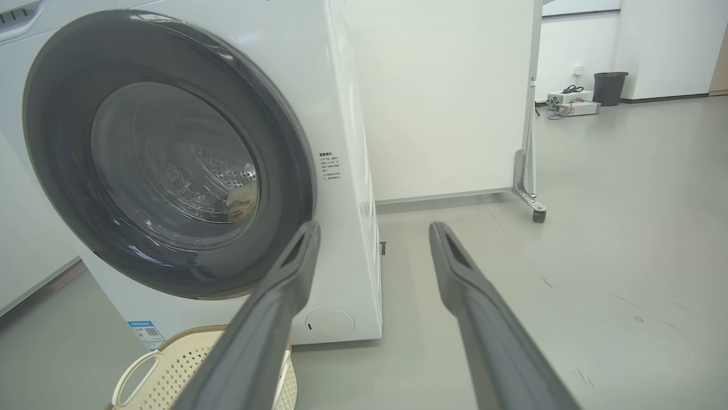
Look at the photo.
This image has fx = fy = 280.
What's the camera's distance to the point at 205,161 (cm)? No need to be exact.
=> Its depth is about 49 centimetres.
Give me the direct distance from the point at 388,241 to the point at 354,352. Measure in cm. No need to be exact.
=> roughly 49 centimetres
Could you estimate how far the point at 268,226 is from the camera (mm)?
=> Maybe 455 millimetres.
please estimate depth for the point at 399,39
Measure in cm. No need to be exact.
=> Estimated at 89 centimetres.
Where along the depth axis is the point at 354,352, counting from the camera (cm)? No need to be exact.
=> Its depth is about 65 centimetres.
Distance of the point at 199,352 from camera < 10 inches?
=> no
